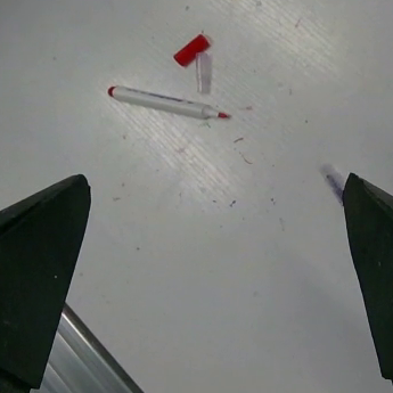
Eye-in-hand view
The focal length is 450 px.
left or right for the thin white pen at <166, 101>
Confirmed: left.
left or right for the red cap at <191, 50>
Confirmed: left.
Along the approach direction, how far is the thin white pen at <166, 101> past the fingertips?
182 mm forward.
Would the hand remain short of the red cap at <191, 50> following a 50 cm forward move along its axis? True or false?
false
